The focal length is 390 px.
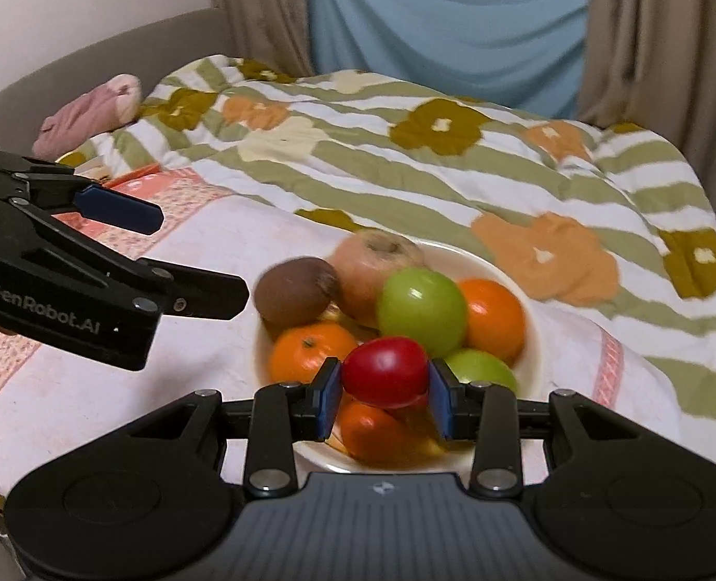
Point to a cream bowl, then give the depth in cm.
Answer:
[529, 320], 24.5 cm

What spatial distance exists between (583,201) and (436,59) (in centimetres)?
94.6

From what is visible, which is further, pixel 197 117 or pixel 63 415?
pixel 197 117

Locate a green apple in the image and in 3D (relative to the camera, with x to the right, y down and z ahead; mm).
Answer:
[423, 309], at (34, 10, 199)

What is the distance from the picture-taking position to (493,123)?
2.668ft

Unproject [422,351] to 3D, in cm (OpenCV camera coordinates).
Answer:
(2.3, 2.2, 13.9)

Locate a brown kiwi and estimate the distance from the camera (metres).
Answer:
(296, 291), 0.228 metres

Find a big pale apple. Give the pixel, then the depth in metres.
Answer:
(376, 262), 0.246 metres

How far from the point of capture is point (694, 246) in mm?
554

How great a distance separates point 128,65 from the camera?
104.8 centimetres

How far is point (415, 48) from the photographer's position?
4.169ft

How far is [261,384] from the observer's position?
22.7cm

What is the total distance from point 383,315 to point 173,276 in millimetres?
122

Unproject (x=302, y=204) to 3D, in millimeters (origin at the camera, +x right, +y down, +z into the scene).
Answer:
(-115, -175, 771)

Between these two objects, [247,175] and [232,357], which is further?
[247,175]

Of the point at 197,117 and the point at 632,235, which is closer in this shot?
the point at 632,235

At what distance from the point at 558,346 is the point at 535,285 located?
314 millimetres

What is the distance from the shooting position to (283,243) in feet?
1.227

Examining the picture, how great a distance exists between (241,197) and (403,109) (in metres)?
0.700

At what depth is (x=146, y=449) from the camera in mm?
61

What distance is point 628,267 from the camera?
53.6cm
